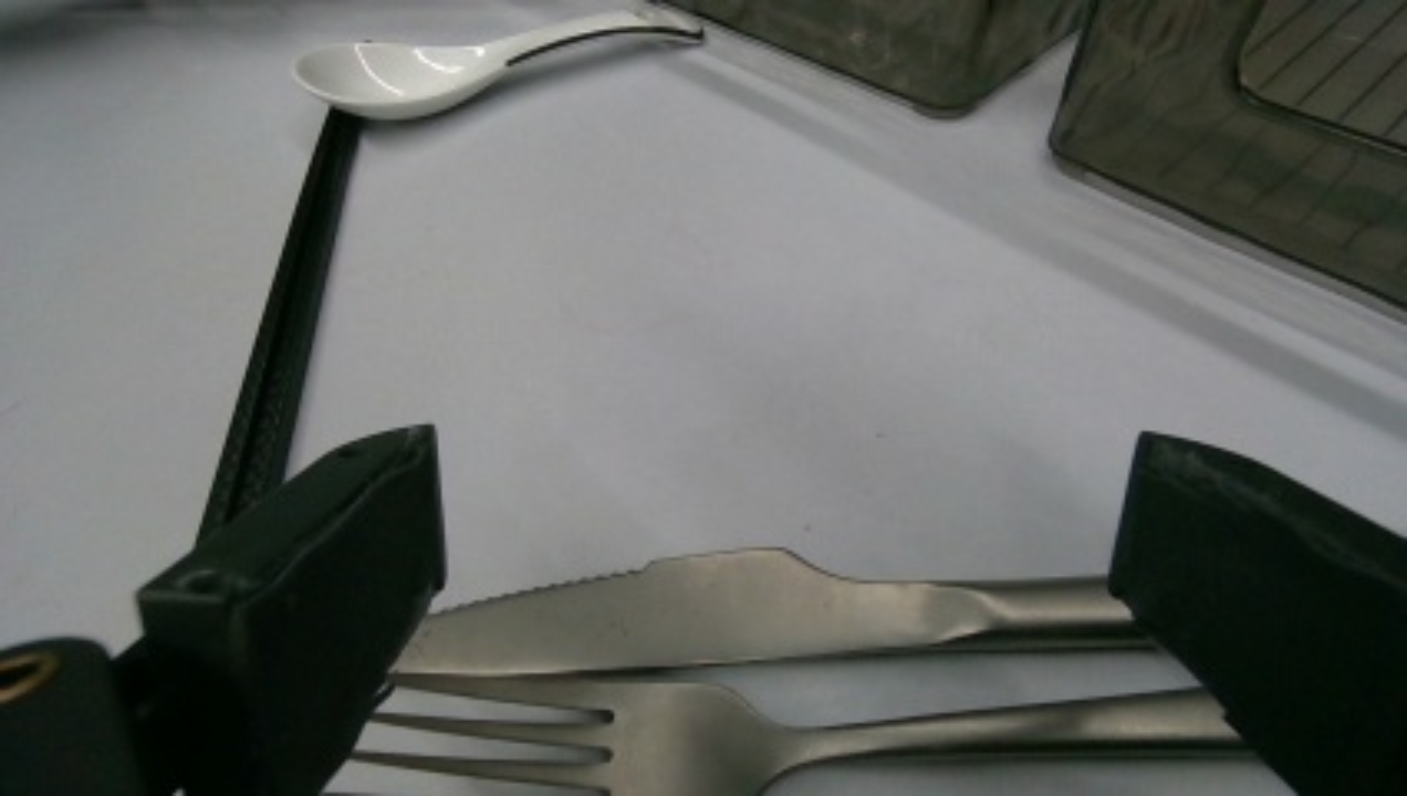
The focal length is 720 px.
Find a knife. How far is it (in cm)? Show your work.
Pixel: (735, 605)
Edges: (768, 548), (773, 657)
Apparent size = √((773 − 768)² + (657 − 548)²) = 109 px
Physical size ≈ 1.9 cm
Depth = focal length × physical size ÷ apparent size = 720 × 1.9 ÷ 109 = 12.6 cm
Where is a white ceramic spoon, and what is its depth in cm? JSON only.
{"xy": [389, 81], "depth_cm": 24.1}
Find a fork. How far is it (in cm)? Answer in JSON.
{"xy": [685, 741], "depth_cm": 11.4}
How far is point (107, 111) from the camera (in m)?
0.281
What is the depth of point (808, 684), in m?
0.119
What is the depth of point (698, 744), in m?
0.114
